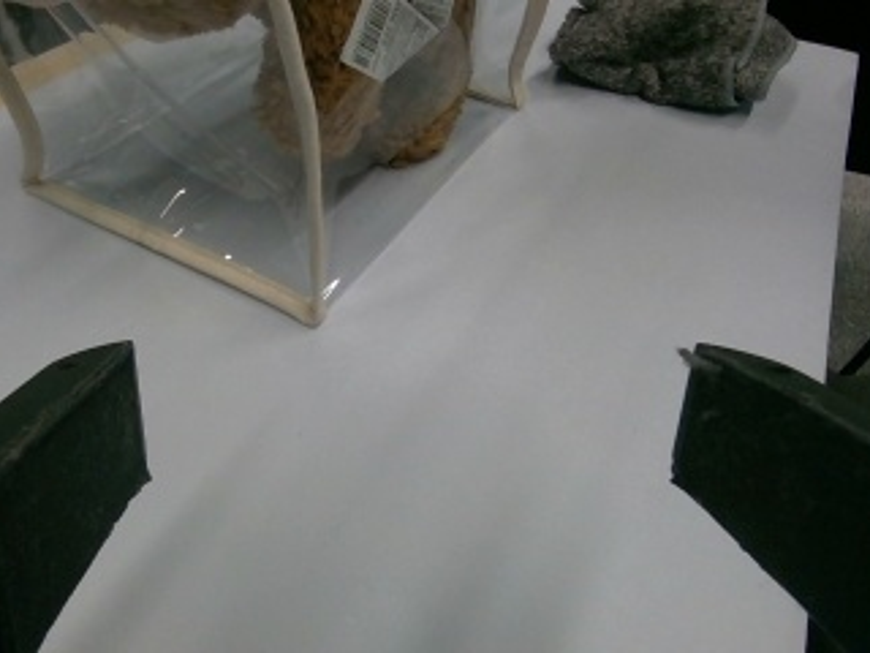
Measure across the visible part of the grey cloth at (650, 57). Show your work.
Physical size ≈ 15.6 cm
Endpoints: (550, 57), (789, 57)
Size in the image = 789 - 550 = 239 px
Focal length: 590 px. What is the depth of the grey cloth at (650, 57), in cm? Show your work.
Distance from the camera = focal length × physical size / size in the image = 590 × 15.6 / 239 = 38.5 cm
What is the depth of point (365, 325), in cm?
27.3
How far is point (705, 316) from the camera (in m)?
0.277
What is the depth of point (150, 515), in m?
0.212
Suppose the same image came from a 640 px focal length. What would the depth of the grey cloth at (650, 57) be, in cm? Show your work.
Distance from the camera = focal length × physical size / size in the image = 640 × 15.6 / 239 = 41.8 cm
